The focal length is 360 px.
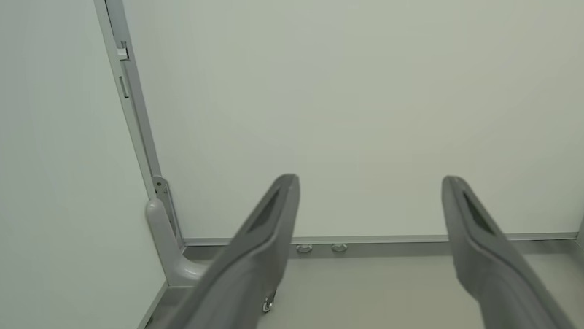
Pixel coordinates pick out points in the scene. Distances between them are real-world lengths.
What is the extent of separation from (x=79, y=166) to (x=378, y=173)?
0.49 metres

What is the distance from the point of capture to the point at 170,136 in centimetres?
71.8

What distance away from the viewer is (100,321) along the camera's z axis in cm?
53.2

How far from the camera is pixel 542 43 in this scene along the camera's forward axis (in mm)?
562

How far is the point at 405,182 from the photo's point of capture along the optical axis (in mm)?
709

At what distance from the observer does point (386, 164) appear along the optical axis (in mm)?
698

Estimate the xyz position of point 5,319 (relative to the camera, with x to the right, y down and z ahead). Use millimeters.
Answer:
(-281, 154, 391)

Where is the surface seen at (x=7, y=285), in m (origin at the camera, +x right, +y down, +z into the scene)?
(-0.280, 0.121, 0.395)

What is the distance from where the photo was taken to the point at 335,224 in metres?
0.77

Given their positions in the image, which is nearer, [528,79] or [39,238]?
[39,238]

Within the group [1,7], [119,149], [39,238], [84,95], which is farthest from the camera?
[119,149]

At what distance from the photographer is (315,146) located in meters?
0.70

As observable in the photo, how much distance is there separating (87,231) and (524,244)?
0.87 m

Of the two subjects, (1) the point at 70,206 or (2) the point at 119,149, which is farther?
(2) the point at 119,149

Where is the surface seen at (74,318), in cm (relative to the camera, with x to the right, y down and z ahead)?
(-26.6, 19.1, 48.4)

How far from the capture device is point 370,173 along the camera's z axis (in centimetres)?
71.0

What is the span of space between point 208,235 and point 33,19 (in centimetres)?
50.8

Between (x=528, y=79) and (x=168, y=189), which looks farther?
(x=168, y=189)

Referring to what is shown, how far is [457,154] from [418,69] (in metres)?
0.19

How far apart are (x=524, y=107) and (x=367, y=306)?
497mm

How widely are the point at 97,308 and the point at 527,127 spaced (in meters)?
0.77

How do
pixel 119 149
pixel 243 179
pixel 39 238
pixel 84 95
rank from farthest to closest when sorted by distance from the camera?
pixel 243 179 → pixel 119 149 → pixel 84 95 → pixel 39 238

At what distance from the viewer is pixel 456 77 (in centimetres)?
60.7
